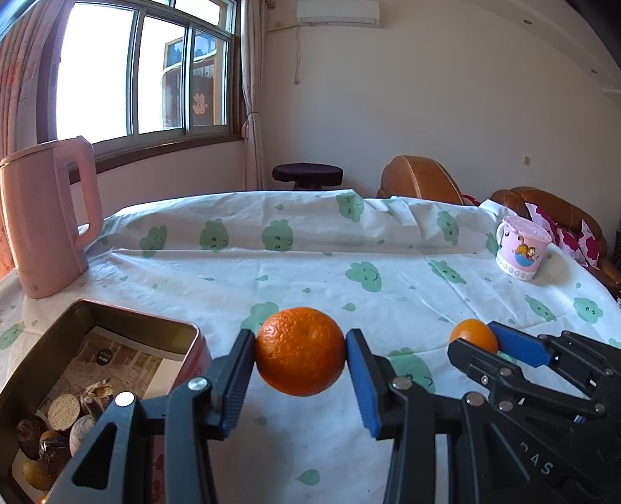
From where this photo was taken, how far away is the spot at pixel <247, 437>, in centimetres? 12 centimeters or so.
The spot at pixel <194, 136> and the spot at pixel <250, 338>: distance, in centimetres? 187 centimeters
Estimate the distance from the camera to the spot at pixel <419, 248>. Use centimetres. 37 centimeters from the camera.
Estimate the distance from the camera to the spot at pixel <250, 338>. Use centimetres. Around 11 centimeters.
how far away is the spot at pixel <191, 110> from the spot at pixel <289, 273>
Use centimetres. It comes to 176 centimeters.
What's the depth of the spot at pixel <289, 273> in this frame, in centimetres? 30 centimeters from the camera.
